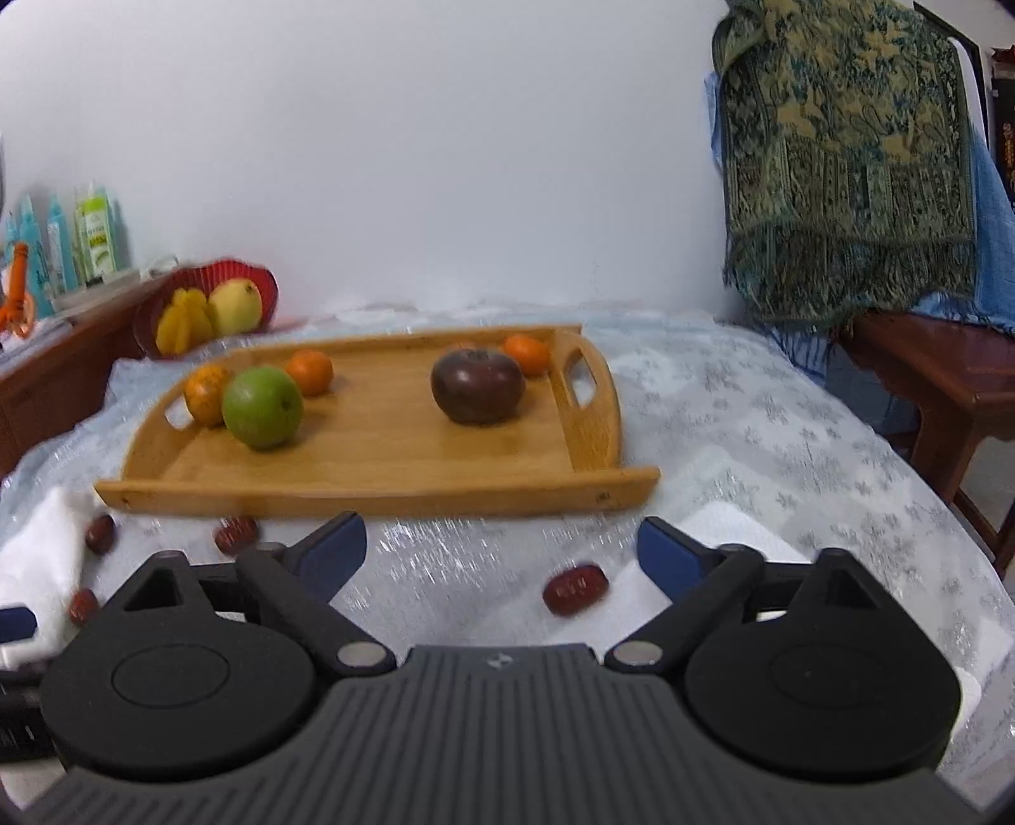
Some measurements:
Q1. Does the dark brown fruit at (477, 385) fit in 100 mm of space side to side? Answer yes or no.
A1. yes

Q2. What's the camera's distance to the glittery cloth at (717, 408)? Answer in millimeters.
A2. 361 mm

